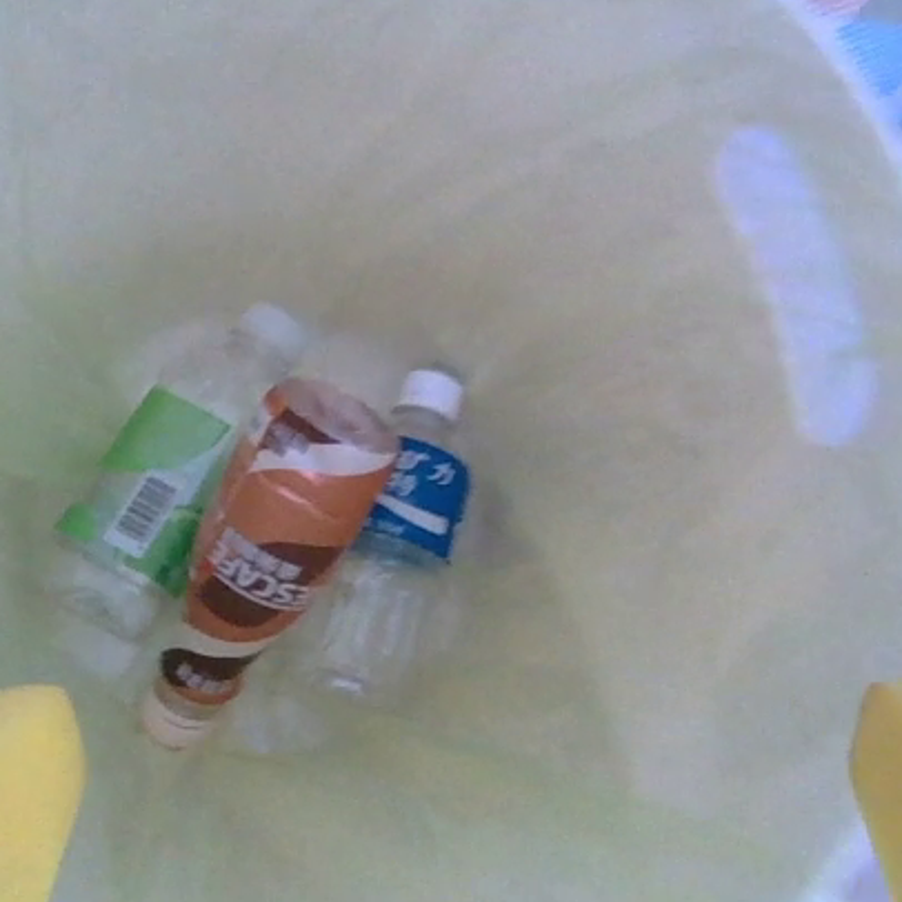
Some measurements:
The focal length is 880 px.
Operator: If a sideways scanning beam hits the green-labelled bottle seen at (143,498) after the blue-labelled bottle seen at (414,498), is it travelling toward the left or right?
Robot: left
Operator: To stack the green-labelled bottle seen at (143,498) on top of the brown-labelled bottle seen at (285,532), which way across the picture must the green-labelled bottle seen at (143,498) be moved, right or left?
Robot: right
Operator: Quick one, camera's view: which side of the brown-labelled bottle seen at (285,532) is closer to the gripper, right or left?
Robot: right
